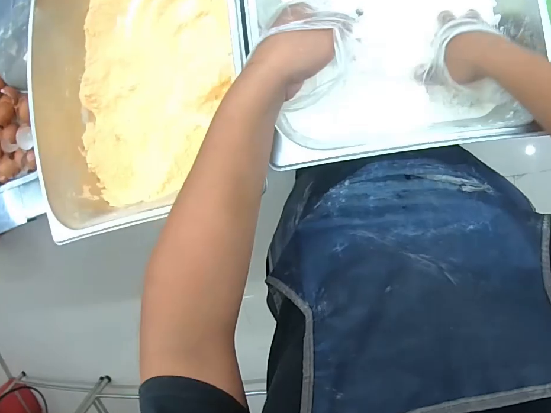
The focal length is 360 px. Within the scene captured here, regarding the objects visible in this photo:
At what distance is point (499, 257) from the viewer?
256 millimetres

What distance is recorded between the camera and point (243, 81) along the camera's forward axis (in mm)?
287

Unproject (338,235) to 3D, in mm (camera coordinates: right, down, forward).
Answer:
(59, 27, 336)

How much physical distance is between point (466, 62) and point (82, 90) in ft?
1.795

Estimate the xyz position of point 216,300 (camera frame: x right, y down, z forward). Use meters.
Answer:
(-0.049, 0.073, 0.284)

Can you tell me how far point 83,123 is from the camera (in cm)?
50.8

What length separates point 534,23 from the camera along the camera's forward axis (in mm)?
288

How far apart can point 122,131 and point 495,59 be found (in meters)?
0.516

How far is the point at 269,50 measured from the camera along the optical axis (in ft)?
0.926

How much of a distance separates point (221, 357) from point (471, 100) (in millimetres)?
437

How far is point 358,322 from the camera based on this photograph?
250mm

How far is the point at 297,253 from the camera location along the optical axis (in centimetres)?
35.9

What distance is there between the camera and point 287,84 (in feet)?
0.962

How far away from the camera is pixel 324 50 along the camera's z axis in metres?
0.287

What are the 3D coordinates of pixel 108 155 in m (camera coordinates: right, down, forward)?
(-0.272, -0.082, 0.535)
